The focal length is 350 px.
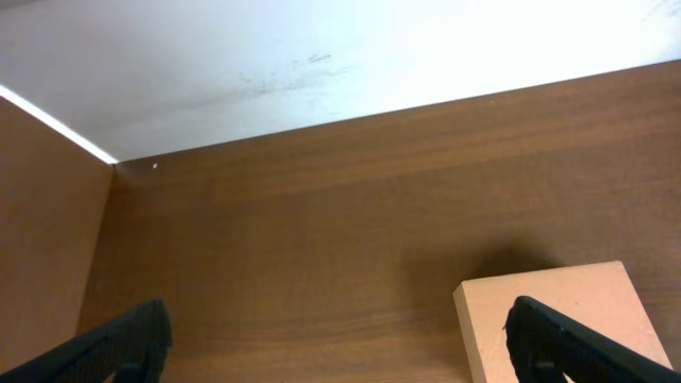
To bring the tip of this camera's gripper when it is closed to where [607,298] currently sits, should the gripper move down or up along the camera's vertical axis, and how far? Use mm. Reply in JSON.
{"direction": "down", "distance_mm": 95}

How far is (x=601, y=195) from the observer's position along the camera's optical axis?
57.0 centimetres

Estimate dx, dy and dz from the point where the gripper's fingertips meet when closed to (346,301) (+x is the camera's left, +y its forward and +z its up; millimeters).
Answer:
(-7, 472, -146)

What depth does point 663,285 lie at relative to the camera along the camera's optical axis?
49.9 cm

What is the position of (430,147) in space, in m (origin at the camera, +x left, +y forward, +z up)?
(-0.169, 0.665, 0.087)

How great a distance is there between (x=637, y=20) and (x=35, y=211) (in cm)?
108.3

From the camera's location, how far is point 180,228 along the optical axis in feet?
2.248

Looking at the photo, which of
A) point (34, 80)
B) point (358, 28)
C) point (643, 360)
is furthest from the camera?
point (34, 80)

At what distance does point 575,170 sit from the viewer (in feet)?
1.953

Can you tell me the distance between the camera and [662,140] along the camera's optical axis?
0.592 meters

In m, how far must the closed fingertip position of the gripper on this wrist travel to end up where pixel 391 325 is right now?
0.483

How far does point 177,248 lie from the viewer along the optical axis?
66.7 centimetres

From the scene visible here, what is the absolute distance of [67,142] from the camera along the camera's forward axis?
2.274ft

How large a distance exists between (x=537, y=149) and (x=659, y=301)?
0.945ft

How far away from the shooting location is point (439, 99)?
27.58 inches

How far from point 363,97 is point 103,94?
1.550 feet

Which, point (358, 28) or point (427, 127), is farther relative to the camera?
point (427, 127)

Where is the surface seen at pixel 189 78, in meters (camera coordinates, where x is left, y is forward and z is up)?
(0.265, 0.596, 0.198)

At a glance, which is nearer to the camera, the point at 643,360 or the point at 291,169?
the point at 643,360

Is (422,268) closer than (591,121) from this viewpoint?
Yes

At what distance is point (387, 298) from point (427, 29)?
1.430 feet

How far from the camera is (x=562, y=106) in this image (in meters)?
0.653

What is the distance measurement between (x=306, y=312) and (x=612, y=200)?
0.536m

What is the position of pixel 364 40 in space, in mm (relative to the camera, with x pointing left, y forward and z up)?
(-35, 559, 246)

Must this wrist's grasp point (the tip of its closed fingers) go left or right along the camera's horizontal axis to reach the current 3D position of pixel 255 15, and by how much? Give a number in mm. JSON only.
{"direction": "left", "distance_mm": 126}

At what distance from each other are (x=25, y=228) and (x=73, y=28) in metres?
0.347

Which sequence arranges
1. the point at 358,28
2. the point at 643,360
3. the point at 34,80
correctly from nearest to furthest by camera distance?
the point at 643,360 → the point at 358,28 → the point at 34,80
